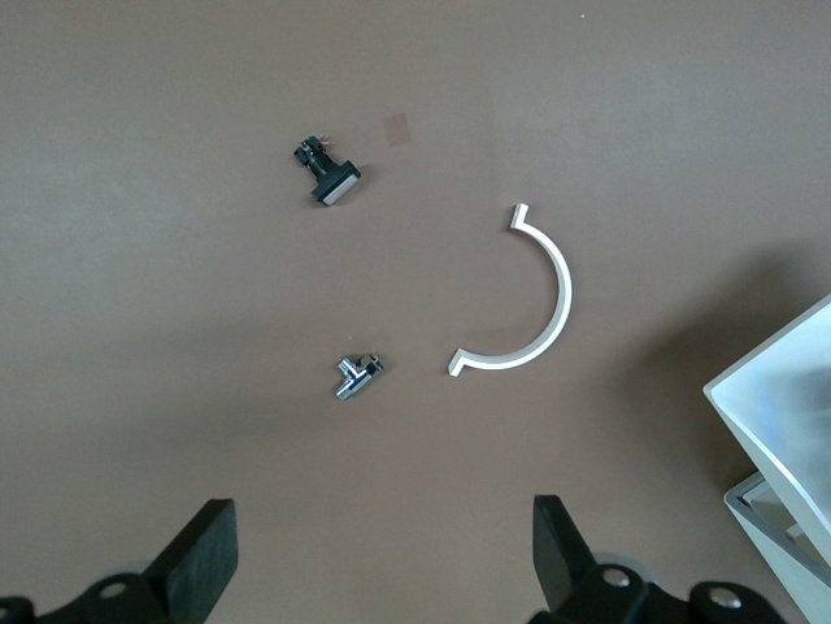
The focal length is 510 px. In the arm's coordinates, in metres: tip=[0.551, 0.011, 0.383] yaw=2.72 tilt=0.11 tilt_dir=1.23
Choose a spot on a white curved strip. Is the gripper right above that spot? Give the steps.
White curved strip: pixel (488, 363)
Spot straight below the gripper: (406, 305)
Offset right in the image ≈ 0.087 m
Offset up in the image ≈ -0.061 m
Image right, in the arm's axes = (cos(yaw), sin(yaw)) = (cos(2.72), sin(2.72)) = (-0.912, 0.409)
Image up, in the arm's axes = (-sin(yaw), cos(yaw)) = (-0.409, -0.912)
Move = offset right * image right + offset up * image up = 0.087 * (-0.912, 0.409) + (-0.061) * (-0.409, -0.912) = (-0.054, 0.091) m
New position = tip + move = (0.551, 0.011) + (-0.054, 0.091) = (0.497, 0.102) m
Distance to move = sqrt((-0.054)^2 + 0.091^2) = 0.106 m
Lined up (within 0.02 m)? 0.106 >= 0.02, so no
